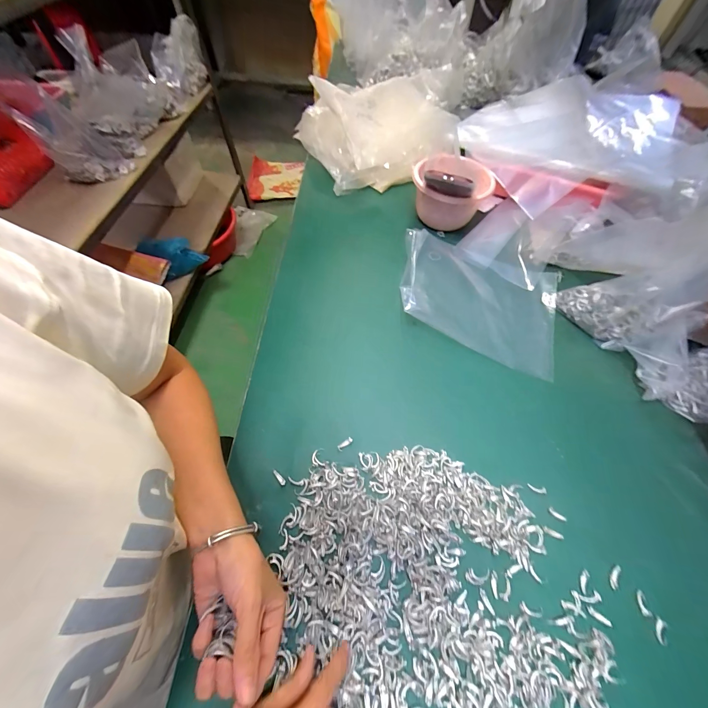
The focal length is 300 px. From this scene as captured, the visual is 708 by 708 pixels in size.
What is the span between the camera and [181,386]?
34.5 cm

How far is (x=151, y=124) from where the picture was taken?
1007 mm

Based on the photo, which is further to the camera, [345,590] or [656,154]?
[656,154]

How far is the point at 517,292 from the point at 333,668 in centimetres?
55.3

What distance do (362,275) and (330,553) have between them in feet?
1.462

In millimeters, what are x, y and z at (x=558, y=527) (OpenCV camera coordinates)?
(231, 196, 342)

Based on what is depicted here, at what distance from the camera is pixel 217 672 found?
220mm

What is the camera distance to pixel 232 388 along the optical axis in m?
1.287

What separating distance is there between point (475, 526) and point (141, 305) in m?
0.408

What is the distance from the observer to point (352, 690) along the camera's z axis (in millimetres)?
267

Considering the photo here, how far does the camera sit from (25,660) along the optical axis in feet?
0.475

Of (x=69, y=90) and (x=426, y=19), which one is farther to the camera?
(x=69, y=90)

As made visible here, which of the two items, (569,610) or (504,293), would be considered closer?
(569,610)

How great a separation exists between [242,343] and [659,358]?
129.0cm

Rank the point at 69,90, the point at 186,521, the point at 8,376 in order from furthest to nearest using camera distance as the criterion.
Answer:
the point at 69,90 > the point at 186,521 > the point at 8,376

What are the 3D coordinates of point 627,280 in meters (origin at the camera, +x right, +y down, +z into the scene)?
(0.415, -0.111, 0.460)

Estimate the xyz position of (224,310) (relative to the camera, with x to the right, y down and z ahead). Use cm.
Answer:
(-59.0, -19.8, 138.7)

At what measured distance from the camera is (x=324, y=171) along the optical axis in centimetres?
67.7

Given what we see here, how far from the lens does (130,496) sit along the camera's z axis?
0.194 meters

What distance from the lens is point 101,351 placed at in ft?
0.743

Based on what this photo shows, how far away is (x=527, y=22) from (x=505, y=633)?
3.716 feet

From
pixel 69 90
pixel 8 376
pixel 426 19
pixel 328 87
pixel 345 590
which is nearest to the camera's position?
pixel 8 376

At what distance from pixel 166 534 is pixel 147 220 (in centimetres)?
160.9
